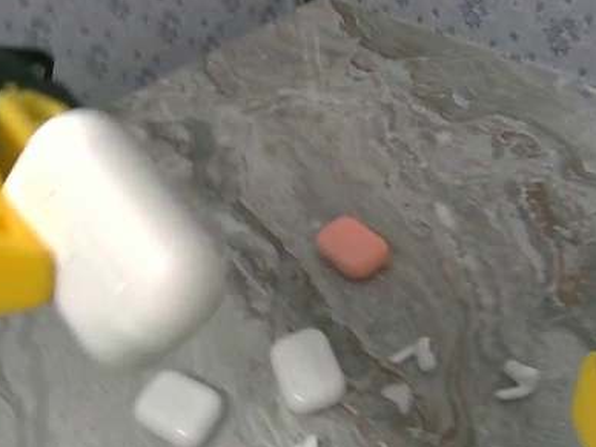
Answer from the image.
width of the orange-red case at (352, 248): 62 mm
the held case at (109, 237) depth from viewpoint: 126 mm
